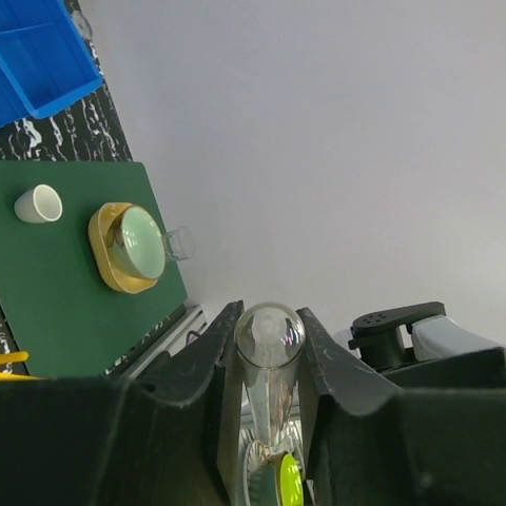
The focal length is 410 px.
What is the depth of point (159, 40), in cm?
82.1
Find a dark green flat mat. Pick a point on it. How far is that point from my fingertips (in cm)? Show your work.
Where the fingertips would meet: at (272, 310), depth ~ 14.9 cm
Dark green flat mat: at (54, 296), depth ~ 51.5 cm
Ahead = object depth - fingertip depth = 51.5 - 14.9 = 36.6 cm
Right of the fingertips ~ -28.0 cm
Down from the fingertips ~ 3.1 cm
Total distance = sqrt(ahead**2 + right**2 + down**2) = sqrt(36.6**2 + (-28.0)**2 + 3.1**2) = 46.2 cm
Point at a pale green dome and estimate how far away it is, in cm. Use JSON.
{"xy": [139, 240], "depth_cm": 63.2}
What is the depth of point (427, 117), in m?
0.772
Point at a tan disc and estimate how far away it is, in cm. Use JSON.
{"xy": [105, 263], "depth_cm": 59.4}
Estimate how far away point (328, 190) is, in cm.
83.4
